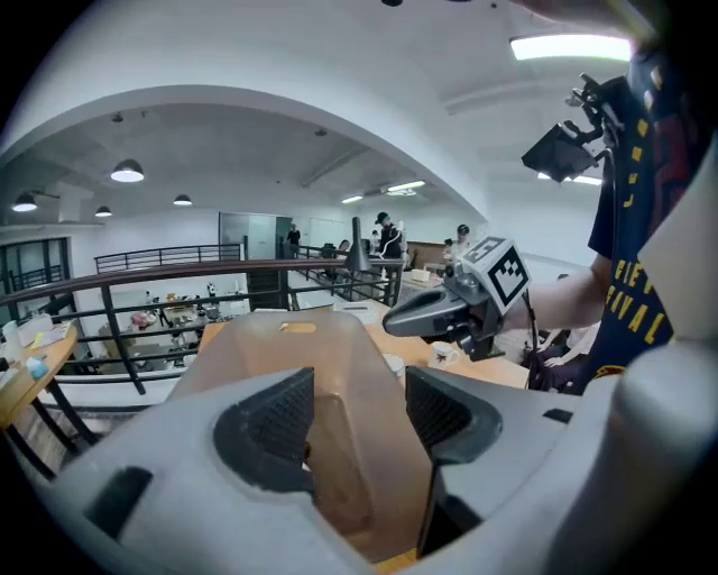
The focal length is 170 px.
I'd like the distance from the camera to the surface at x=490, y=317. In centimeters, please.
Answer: 16.6 centimeters
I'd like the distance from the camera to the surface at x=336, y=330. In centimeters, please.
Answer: 34.6 centimeters
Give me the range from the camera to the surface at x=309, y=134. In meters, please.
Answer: 2.613 meters
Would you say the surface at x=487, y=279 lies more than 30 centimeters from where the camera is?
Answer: no
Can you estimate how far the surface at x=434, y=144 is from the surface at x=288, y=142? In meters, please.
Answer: 2.981 meters
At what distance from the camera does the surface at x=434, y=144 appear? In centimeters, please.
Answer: 172.3 centimeters
